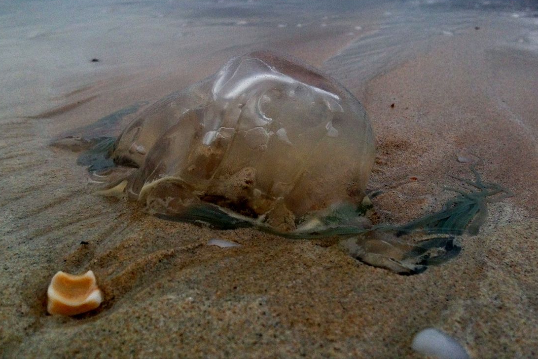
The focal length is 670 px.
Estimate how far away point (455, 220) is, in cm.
36.2
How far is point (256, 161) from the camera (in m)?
0.34
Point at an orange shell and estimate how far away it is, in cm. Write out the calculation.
Location: (73, 294)
Opposite edges: (48, 298), (99, 289)
Apparent span = √((99 − 48)² + (298 − 289)²) = 52 px
Real span ≈ 2.3 cm
Depth = focal length × real span / apparent span = 670 × 2.3 / 52 = 29.6 cm
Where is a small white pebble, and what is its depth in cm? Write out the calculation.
Location: (437, 344)
Opposite edges: (413, 338), (467, 353)
Apparent span = √((467 − 413)² + (353 − 338)²) = 56 px
Real span ≈ 2.2 cm
Depth = focal length × real span / apparent span = 670 × 2.2 / 56 = 26.3 cm
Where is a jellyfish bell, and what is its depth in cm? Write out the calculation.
Location: (251, 150)
Opposite edges: (109, 154), (374, 146)
Apparent span = √((374 − 109)² + (154 − 146)²) = 265 px
Real span ≈ 13.9 cm
Depth = focal length × real span / apparent span = 670 × 13.9 / 265 = 35.1 cm
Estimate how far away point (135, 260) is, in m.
0.32
